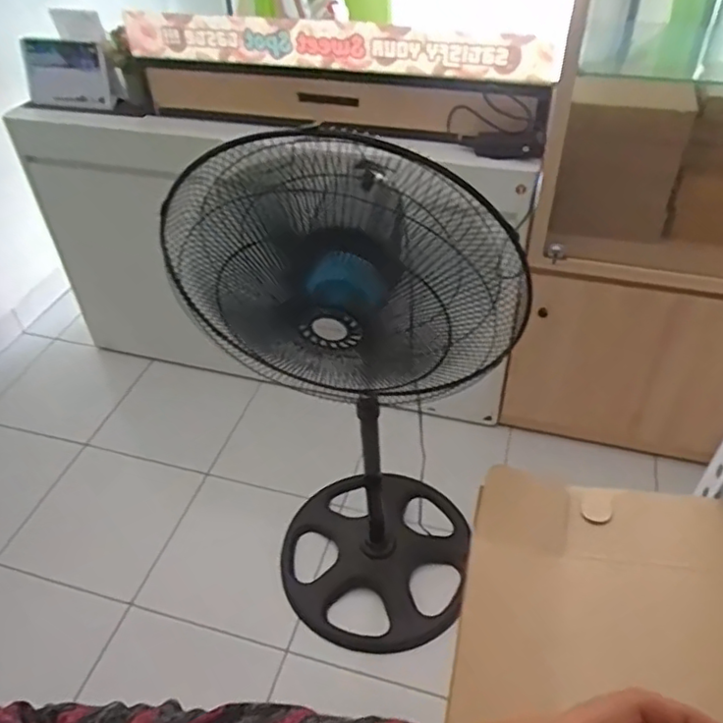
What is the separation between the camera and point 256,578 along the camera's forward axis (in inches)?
73.21

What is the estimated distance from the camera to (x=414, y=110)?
1477 mm

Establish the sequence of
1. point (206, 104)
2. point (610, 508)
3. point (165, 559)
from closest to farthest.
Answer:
1. point (610, 508)
2. point (206, 104)
3. point (165, 559)

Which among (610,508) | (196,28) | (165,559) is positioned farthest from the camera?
(165,559)

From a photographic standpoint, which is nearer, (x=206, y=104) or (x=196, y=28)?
(x=196, y=28)

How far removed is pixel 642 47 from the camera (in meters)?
1.755

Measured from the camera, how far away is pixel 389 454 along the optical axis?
171.4 cm

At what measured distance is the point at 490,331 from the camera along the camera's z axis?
0.944 metres

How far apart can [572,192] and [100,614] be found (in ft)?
4.895

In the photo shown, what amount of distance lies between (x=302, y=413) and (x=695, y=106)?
1.283 m

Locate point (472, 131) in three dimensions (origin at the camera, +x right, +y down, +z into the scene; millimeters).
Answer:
(256, -534, 1482)

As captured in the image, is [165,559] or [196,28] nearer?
[196,28]

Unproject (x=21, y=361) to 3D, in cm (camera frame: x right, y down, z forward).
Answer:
(-107.4, -0.2, 201.8)

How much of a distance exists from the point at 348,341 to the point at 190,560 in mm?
1263

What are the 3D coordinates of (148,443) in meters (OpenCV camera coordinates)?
(-0.641, 0.247, 1.927)

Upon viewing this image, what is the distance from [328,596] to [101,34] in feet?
5.238

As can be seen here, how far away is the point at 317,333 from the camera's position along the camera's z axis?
84.1 centimetres

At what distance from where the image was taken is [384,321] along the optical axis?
0.967 m

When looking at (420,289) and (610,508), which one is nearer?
(610,508)

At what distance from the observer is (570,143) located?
4.482ft

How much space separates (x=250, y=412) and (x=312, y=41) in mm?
1067

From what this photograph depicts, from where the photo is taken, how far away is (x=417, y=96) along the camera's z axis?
4.794 feet

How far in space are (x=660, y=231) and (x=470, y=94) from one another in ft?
1.823
